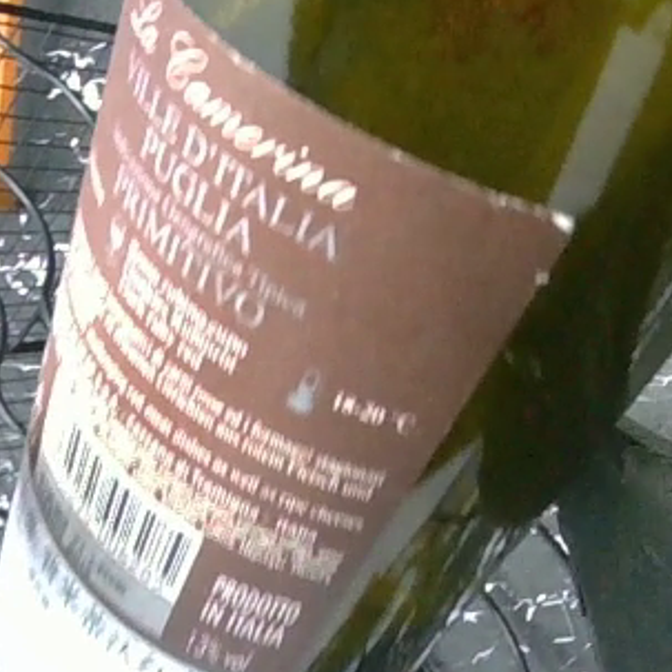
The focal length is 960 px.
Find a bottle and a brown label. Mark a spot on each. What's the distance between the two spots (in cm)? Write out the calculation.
Bottle: pixel (531, 1), depth ≈ 6.9 cm
Brown label: pixel (302, 278), depth ≈ 8.5 cm
Gap in the image plane ≈ 2.5 cm
Depth gap = 8.5 - 6.9 = 1.6 cm
Straight-line distance = √(gap in the image plane² + depth gap²) = √(2.5² + 1.6²) = 3.0 cm
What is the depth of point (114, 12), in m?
0.460
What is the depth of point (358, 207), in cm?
7.9
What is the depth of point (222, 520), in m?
0.106
